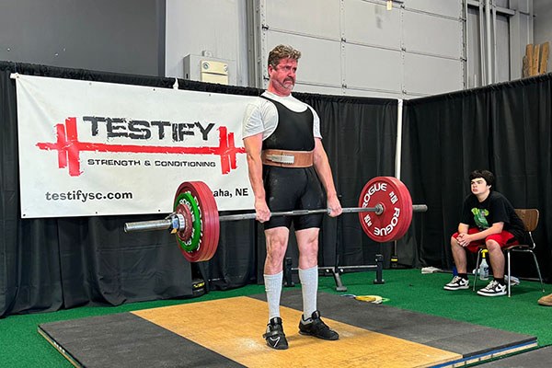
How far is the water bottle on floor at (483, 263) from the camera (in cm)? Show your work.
Edges: (483, 249), (483, 280)
Real span ≈ 27.2 cm
Apparent span = 280 − 249 = 31 px
Focal length ≈ 550 px
Distance = focal length × real span / apparent span = 550 × 27.2 / 31 = 482.6 cm
